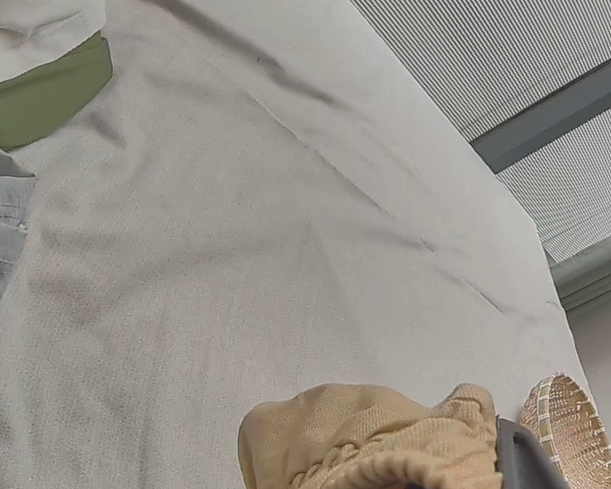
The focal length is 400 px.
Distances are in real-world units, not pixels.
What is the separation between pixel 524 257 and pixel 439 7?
0.82 metres

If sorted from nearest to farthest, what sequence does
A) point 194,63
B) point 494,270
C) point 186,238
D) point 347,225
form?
point 186,238 → point 194,63 → point 347,225 → point 494,270

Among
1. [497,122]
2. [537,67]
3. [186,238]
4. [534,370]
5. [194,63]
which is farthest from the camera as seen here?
[497,122]

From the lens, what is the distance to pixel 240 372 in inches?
12.40

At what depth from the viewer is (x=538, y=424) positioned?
1.520 ft

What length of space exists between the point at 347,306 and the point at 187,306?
0.576 ft

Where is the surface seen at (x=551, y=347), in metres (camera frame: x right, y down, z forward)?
(0.586, 0.272, 0.858)

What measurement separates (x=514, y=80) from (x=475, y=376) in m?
1.11

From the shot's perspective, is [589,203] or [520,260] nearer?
[520,260]

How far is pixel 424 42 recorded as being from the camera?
115.2 centimetres

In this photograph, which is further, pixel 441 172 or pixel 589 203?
pixel 589 203

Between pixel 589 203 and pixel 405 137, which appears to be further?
pixel 589 203

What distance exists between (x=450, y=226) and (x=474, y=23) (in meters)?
0.78

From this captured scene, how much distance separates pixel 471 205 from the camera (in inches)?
35.34

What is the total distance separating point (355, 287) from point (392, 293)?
6.6cm

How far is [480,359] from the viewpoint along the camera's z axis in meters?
0.57

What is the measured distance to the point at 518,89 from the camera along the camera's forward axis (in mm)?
1217

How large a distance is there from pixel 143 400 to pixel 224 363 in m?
0.07

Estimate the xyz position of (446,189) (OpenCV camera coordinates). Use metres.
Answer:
(0.294, -0.117, 0.819)

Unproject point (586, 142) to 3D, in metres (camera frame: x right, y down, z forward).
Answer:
(1.004, -0.383, 1.200)

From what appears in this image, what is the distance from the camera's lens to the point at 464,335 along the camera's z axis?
1.893ft

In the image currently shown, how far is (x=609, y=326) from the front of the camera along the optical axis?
5.277 feet

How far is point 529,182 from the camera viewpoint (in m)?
1.38
